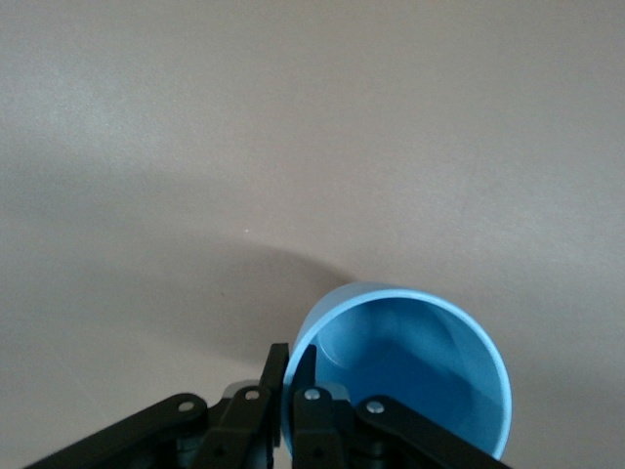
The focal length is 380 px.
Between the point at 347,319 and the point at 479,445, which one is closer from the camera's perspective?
the point at 479,445

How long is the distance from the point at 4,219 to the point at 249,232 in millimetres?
151

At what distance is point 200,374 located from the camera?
24.0 cm

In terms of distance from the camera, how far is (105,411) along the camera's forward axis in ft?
0.792

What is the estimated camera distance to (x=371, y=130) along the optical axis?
0.229 meters

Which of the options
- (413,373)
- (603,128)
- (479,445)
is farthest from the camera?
(603,128)

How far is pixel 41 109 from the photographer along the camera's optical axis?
0.740 ft

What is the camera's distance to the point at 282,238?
0.234m

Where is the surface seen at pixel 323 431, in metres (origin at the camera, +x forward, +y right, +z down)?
(0.096, 0.002, 0.049)

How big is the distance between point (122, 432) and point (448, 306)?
106 millimetres

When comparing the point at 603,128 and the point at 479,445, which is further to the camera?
the point at 603,128

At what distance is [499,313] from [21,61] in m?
0.329

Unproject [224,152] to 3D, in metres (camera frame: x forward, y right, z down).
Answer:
(0.229, -0.055, -0.052)

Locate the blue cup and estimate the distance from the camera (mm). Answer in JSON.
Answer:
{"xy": [410, 376], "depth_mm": 184}

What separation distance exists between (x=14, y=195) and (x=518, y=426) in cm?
35.1

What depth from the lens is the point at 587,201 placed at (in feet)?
0.770

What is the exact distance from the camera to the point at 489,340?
129mm

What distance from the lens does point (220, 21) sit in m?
0.223
